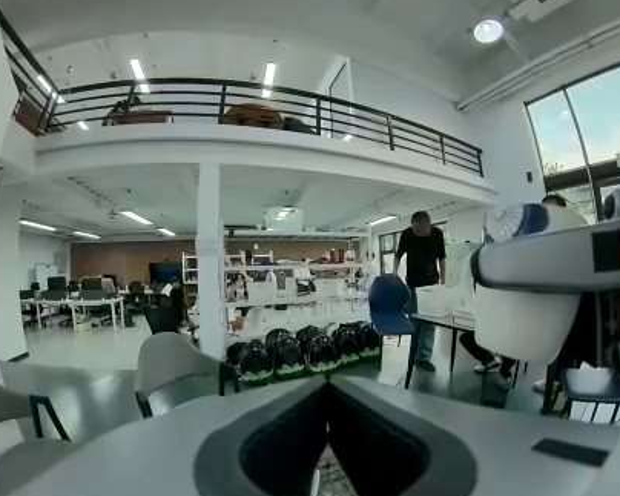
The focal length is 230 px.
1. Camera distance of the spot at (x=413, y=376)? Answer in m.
1.999 m
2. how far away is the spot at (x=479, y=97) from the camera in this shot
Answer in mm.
3815 mm
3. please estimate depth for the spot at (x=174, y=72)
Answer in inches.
170.5 in
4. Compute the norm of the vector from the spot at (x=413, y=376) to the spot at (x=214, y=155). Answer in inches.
129.1 in
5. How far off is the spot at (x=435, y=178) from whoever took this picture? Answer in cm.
350.3 cm
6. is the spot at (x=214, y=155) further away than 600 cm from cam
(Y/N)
N
